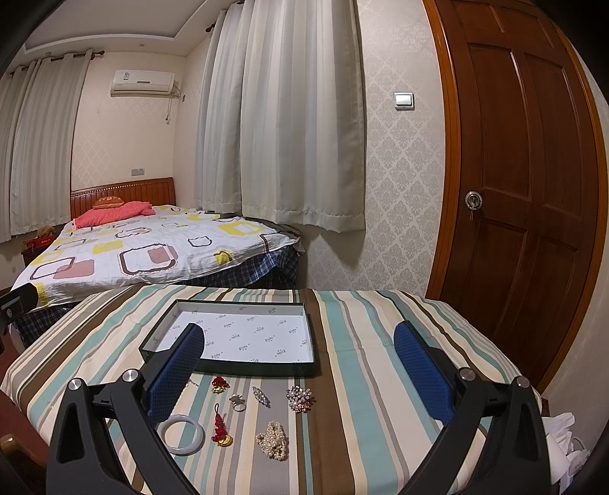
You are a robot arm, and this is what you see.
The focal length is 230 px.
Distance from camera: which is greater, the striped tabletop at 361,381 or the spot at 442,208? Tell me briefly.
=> The spot at 442,208 is further away.
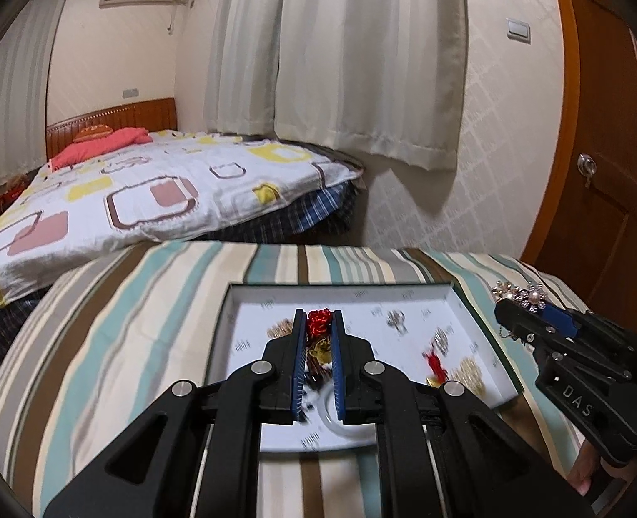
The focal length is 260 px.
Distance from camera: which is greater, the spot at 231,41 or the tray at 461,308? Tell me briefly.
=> The spot at 231,41 is further away.
